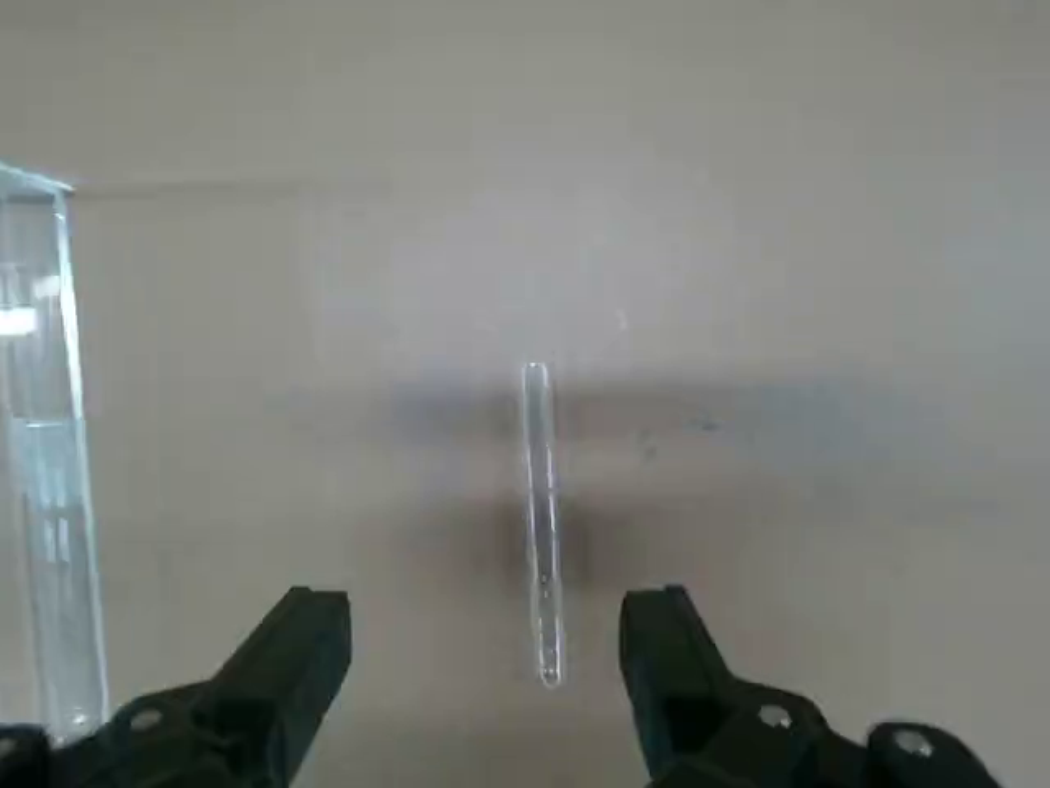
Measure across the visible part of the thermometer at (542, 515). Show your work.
True span ≈ 18.3 cm
Opposite edges: (535, 363), (550, 686)
Span in the image = √((550 − 535)² + (686 − 363)²) = 323 px
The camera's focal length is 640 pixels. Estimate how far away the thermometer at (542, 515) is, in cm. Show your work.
Distance = focal length × true span / span in the image = 640 × 18.3 / 323 = 36.3 cm
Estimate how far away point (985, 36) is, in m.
0.322
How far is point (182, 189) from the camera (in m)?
0.340
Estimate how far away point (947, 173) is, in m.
0.328
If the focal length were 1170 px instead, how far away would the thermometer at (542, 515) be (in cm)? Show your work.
Distance = focal length × true span / span in the image = 1170 × 18.3 / 323 = 66.3 cm
